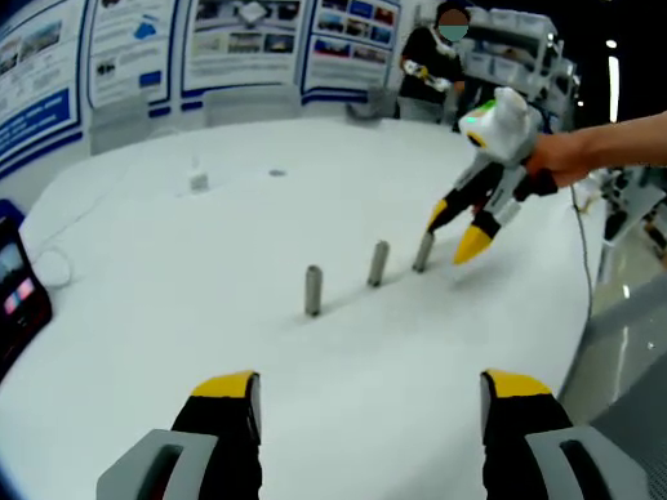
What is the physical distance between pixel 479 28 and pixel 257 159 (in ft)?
8.381

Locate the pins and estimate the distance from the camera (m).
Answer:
(377,262), 0.287 m

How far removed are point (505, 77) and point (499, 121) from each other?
244.3 centimetres

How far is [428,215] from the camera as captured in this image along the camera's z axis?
1.512 ft

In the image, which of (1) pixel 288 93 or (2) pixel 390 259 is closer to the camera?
(2) pixel 390 259

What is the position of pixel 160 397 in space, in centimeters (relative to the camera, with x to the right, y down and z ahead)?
(-15.1, 12.3, 17.4)

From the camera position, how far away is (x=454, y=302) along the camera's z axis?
29.5cm

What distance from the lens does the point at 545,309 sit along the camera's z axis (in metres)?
0.285

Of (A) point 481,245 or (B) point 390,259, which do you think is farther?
(B) point 390,259

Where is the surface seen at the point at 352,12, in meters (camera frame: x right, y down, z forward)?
(0.091, -2.118, 1.754)

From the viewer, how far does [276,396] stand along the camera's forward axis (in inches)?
7.71

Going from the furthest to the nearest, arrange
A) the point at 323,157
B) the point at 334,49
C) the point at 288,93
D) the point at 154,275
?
the point at 334,49
the point at 288,93
the point at 323,157
the point at 154,275

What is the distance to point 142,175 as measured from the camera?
51.6 centimetres

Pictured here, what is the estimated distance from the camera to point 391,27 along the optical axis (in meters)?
2.018

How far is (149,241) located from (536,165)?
0.507m

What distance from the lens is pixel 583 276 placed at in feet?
1.157

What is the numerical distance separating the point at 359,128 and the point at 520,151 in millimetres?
890

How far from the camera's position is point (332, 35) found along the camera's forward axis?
6.046ft
